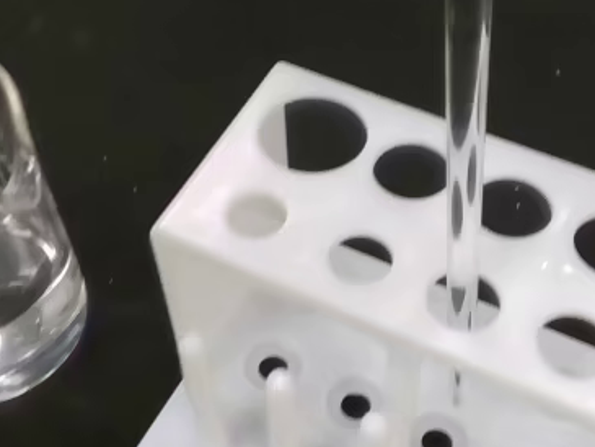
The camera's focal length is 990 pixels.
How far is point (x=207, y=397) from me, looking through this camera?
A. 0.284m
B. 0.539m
A
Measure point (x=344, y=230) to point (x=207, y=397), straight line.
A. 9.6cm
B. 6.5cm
B
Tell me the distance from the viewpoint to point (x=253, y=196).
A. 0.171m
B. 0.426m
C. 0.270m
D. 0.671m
C
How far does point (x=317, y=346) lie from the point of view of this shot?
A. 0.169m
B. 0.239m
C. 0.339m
C
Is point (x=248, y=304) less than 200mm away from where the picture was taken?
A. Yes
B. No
B
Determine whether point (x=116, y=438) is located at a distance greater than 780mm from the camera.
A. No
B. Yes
A
